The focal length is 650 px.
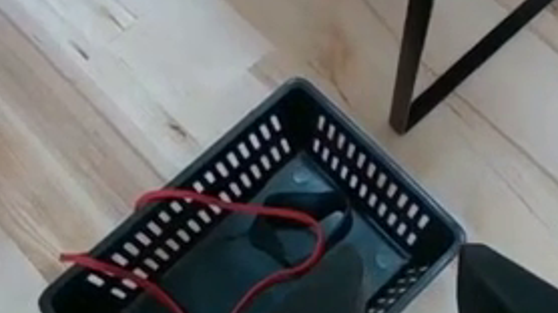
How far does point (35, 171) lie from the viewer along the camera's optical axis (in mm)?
369

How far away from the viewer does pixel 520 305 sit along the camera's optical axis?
0.077 meters

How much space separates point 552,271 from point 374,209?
0.098 metres

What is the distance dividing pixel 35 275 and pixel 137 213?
0.088 metres

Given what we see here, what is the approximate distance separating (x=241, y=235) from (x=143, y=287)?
0.054 metres

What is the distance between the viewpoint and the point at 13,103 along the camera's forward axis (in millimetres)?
383

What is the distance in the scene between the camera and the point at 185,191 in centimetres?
29.9

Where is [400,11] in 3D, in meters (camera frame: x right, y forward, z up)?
(0.072, 0.380, 0.086)

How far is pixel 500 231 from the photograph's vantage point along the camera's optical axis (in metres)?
0.333

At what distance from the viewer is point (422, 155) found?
0.350 metres

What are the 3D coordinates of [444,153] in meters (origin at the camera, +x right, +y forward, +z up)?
(0.091, 0.349, 0.002)

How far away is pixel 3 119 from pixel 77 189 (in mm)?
62

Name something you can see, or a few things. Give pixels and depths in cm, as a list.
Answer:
- tray (380, 203): 32.3 cm

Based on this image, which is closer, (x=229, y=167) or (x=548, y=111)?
(x=229, y=167)

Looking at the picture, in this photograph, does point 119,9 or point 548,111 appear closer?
point 548,111

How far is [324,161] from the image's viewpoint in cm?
34.2

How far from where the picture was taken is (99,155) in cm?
36.8
